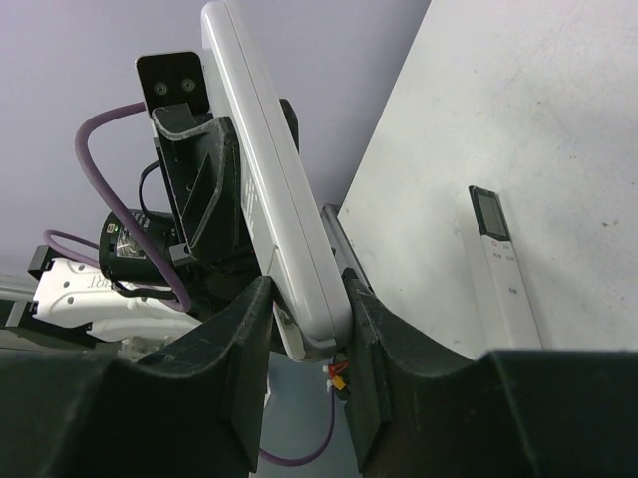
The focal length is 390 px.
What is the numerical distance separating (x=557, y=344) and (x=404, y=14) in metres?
0.528

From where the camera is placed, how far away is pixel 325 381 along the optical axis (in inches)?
22.85

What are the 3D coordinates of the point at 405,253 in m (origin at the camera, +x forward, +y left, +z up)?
(0.458, -0.103, -0.018)

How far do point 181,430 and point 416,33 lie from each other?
26.94 inches

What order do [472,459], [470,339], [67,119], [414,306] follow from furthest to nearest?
[67,119] > [414,306] > [470,339] > [472,459]

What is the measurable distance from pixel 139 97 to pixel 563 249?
581 millimetres

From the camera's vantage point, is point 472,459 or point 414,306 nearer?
point 472,459

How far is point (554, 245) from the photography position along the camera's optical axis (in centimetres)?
27.9

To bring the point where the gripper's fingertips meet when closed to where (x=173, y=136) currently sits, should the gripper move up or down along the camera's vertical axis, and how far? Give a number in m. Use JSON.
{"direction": "up", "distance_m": 0.072}

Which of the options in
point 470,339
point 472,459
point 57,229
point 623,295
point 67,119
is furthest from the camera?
point 57,229

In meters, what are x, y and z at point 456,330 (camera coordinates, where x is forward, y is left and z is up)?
(0.352, -0.125, -0.083)

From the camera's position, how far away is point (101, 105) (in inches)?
22.85

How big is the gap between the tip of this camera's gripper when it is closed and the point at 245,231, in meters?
0.056

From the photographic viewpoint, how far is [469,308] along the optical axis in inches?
13.54

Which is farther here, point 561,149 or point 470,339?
point 470,339

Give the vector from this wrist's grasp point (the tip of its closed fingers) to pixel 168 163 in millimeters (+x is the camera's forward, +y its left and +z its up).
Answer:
(68, 79, 60)

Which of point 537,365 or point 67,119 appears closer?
point 537,365

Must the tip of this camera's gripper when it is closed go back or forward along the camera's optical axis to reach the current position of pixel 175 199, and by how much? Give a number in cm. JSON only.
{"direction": "forward", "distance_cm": 6.0}

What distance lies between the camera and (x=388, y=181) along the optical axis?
53.8 centimetres

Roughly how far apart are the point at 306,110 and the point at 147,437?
0.653 m

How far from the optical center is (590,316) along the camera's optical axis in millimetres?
245

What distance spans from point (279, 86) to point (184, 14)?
16.3 cm

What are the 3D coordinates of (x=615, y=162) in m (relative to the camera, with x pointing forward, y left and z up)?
(0.252, -0.194, 0.049)

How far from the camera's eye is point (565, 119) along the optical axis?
0.293 metres

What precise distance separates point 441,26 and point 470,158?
0.221 metres

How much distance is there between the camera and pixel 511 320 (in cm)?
27.1

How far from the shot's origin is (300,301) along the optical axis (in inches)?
4.30
